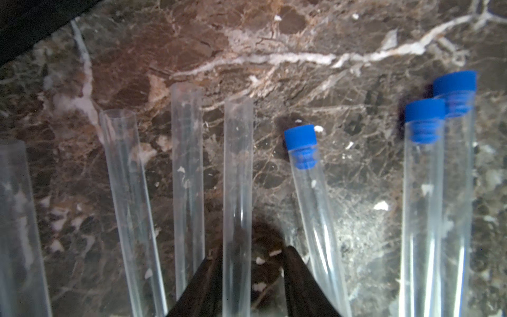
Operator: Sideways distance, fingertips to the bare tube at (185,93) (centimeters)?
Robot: Left 3.6 centimeters
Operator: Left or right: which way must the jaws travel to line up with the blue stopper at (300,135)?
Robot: Right
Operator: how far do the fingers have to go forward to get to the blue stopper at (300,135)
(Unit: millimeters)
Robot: 22 millimeters
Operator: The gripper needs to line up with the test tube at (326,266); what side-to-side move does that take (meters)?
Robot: Right 0.043 meters
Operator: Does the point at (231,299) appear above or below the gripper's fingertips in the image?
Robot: Below
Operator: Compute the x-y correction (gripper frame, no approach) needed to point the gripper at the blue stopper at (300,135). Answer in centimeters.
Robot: Right 2.6 centimeters, up 5.5 centimeters
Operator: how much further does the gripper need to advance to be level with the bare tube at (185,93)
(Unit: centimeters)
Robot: 4.1 centimeters
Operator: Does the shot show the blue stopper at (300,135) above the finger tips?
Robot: Yes
